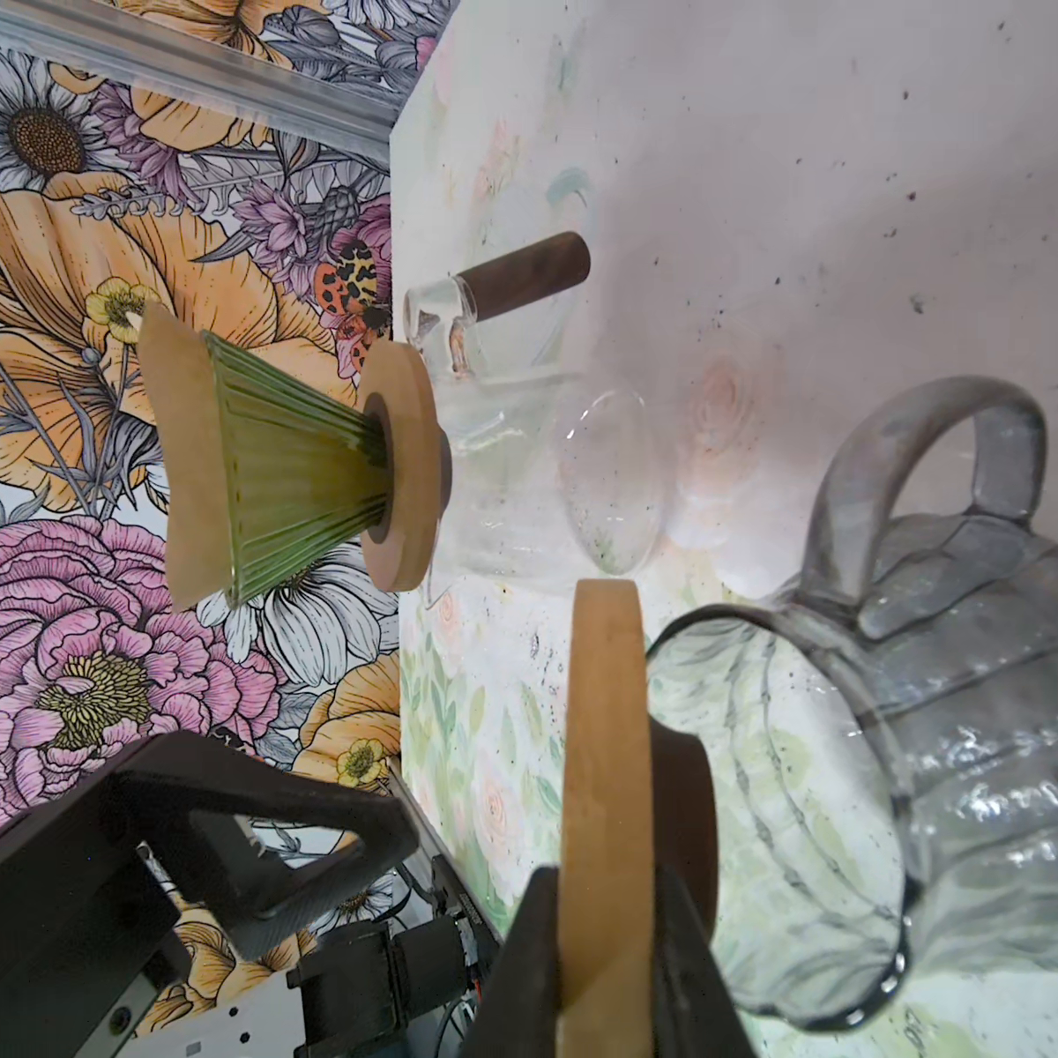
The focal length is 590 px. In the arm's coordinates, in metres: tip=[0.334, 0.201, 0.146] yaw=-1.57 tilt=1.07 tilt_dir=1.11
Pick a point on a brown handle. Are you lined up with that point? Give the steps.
Brown handle: pixel (546, 266)
Spot straight below the gripper: (1005, 736)
Error right in the picture ≈ -0.167 m
Error up in the picture ≈ 0.160 m
Picture right, in the arm's axes = (cos(yaw), sin(yaw)) = (cos(-1.57), sin(-1.57)) = (0.001, -1.000)
Picture up, in the arm's axes = (-sin(yaw), cos(yaw)) = (1.000, 0.001)
Move = error right · picture right + error up · picture up = -0.167 · (0.001, -1.000) + 0.160 · (1.000, 0.001) = (0.160, 0.167) m
Target = tip + move = (0.334, 0.201) + (0.160, 0.167) = (0.494, 0.368) m
Distance to move = √(0.160² + 0.167²) = 0.231 m
Lined up (within 0.02 m)? 0.231 ≥ 0.02, so no
